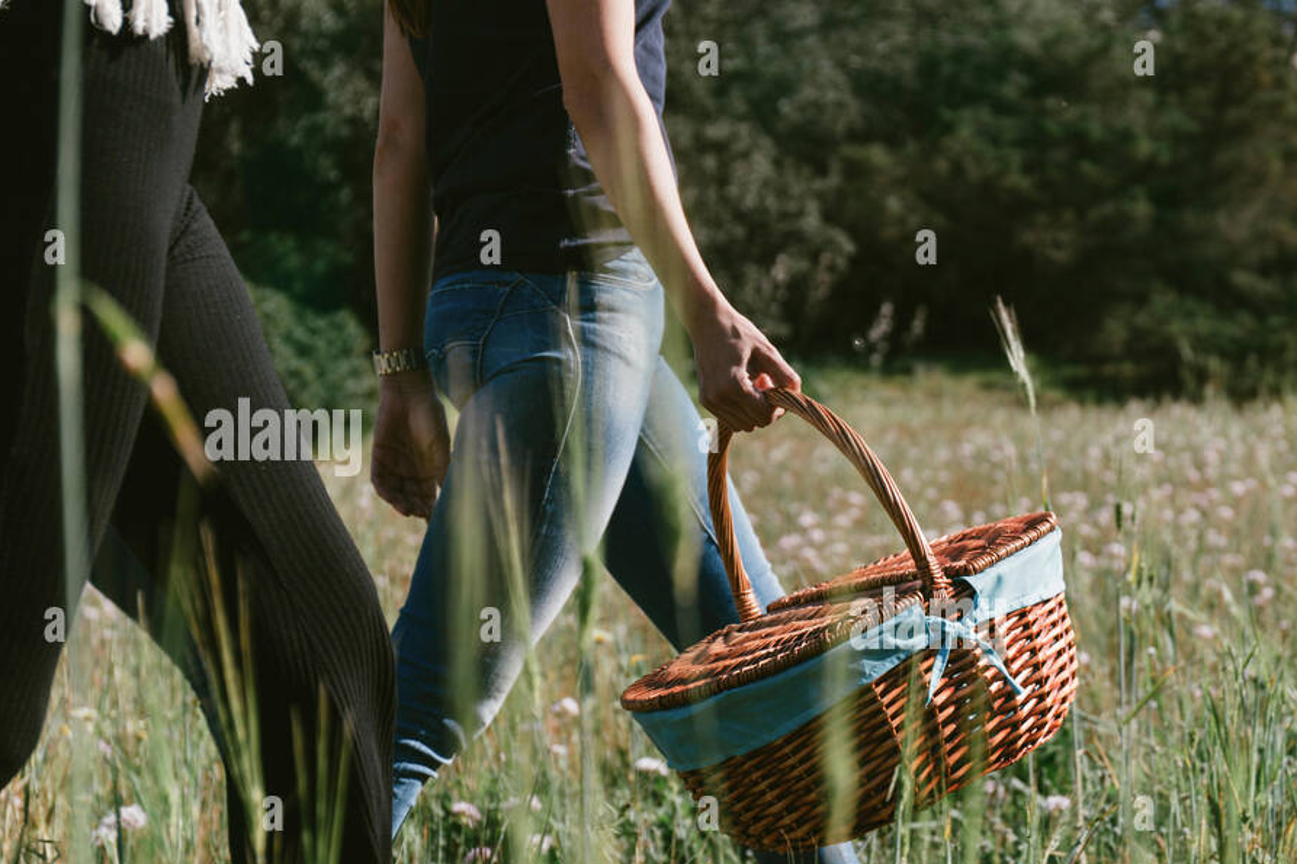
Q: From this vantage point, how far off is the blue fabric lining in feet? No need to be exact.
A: 7
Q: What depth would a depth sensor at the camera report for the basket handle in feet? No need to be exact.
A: 7
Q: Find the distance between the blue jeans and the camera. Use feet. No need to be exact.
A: 8
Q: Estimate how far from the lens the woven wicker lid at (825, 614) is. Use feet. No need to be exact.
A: 8
